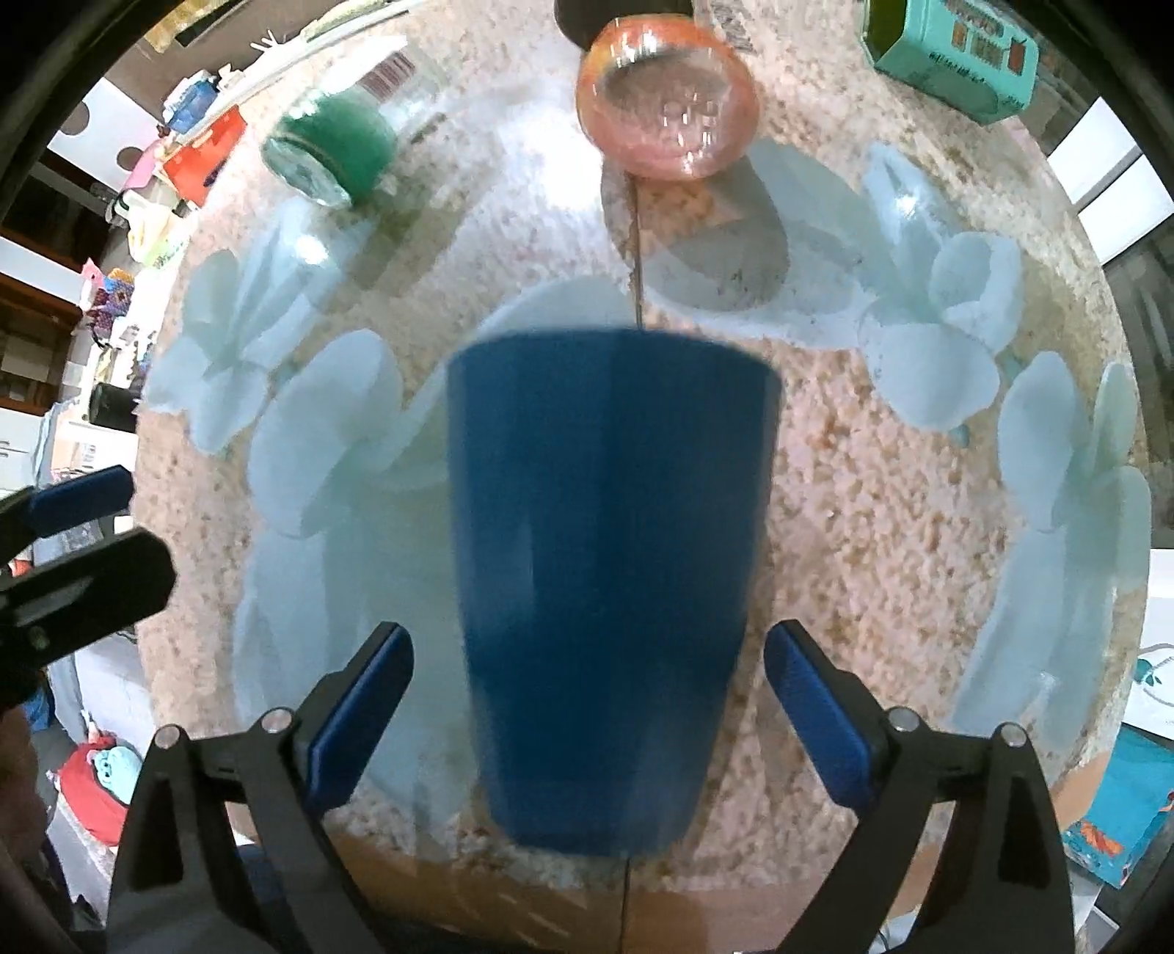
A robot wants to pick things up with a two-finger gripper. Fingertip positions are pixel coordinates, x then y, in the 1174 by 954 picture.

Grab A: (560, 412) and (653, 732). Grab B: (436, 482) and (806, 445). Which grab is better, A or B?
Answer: B

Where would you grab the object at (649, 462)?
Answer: [[440, 634], [785, 644]]

